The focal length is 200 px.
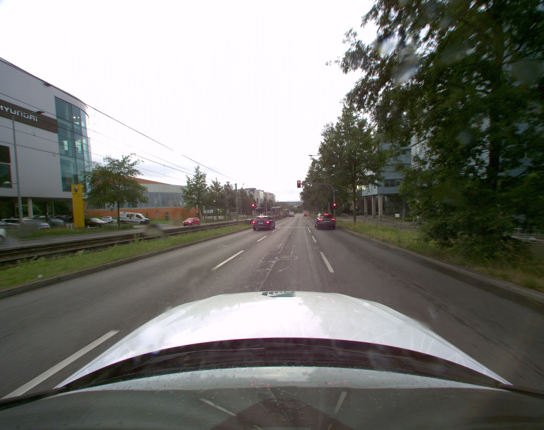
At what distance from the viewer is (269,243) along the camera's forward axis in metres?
10.7

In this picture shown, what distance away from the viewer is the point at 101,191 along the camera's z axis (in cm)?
2769

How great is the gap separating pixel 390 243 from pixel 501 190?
442 centimetres

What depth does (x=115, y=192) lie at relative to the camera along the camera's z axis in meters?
27.7

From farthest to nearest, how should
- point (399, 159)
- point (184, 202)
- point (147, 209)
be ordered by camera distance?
point (147, 209), point (184, 202), point (399, 159)

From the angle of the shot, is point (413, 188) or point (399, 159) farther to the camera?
point (399, 159)

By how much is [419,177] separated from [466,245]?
250 cm

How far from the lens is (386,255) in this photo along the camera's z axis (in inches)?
292

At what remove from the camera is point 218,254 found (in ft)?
25.3

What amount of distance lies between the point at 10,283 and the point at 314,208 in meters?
65.2

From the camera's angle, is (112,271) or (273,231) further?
(273,231)

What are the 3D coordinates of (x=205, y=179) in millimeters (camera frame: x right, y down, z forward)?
(-18803, -8979, 54678)

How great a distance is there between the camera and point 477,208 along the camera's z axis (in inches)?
206

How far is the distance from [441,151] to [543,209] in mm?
2466

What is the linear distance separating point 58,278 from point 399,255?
9948 mm

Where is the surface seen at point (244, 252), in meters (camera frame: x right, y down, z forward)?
(-1.29, 1.54, 8.31)

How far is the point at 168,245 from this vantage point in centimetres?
952

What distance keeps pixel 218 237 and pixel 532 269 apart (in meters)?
13.0

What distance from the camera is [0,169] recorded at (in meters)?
31.5

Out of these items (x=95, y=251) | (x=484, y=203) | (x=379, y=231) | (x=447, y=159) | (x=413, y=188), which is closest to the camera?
(x=484, y=203)

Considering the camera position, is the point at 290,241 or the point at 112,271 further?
the point at 290,241

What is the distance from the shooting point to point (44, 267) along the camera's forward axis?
5490 mm

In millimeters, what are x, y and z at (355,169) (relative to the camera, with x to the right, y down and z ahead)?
(8096, -4437, 20675)
